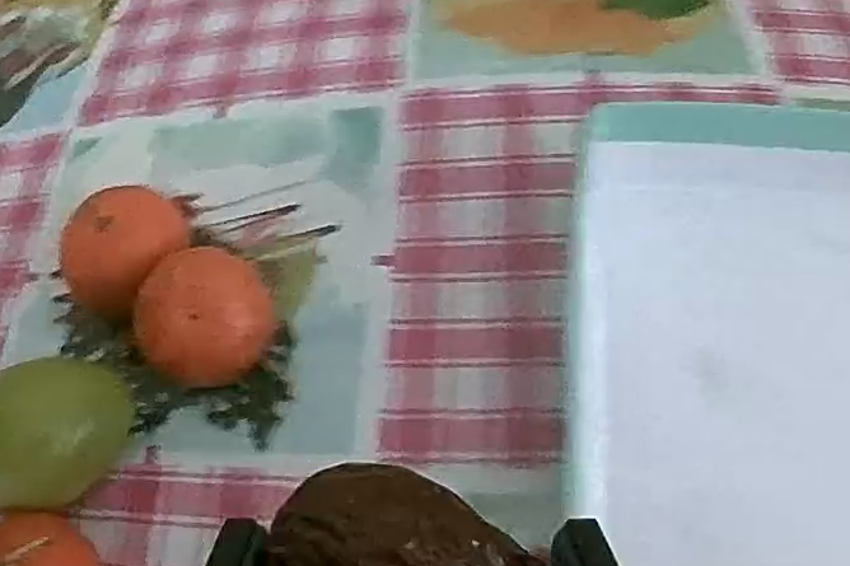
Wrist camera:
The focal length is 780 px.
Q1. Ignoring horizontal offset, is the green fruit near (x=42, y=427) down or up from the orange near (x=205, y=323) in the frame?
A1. down

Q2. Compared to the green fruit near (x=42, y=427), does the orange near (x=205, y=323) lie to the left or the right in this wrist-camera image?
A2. right

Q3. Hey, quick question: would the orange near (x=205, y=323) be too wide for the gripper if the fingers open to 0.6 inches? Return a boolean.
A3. true

